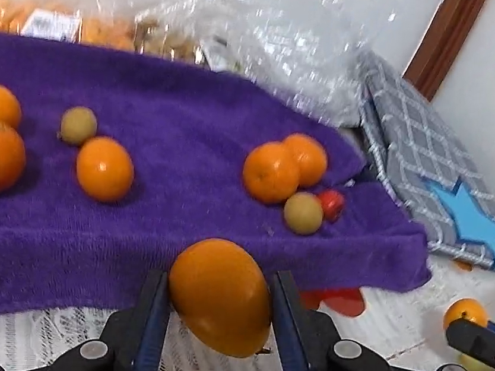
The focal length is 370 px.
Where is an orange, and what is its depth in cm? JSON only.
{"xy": [219, 294], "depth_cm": 10.7}
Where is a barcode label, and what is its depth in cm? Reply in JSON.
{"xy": [51, 26], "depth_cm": 30.8}
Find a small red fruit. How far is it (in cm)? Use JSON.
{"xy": [332, 200], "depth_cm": 25.8}
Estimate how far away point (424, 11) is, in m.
0.574
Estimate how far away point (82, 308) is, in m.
0.149
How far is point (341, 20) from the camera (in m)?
0.344
